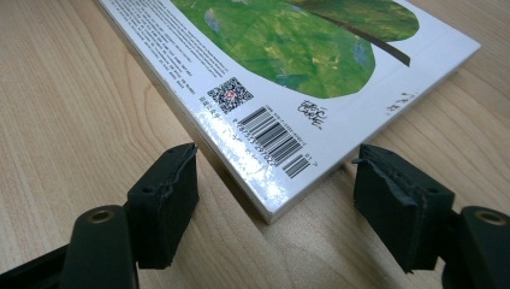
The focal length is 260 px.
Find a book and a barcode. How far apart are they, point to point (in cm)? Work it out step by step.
Book: at (289, 75), depth ≈ 10.3 cm
Barcode: at (262, 129), depth ≈ 9.2 cm
Offset across the image ≈ 2.5 cm
Depth offset = 10.3 − 9.2 = 1.1 cm
Total distance = √(offset across the image² + depth offset²) = √(2.5² + 1.1²) = 2.7 cm
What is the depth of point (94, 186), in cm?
10.7
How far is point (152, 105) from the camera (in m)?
0.125
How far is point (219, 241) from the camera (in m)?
0.098
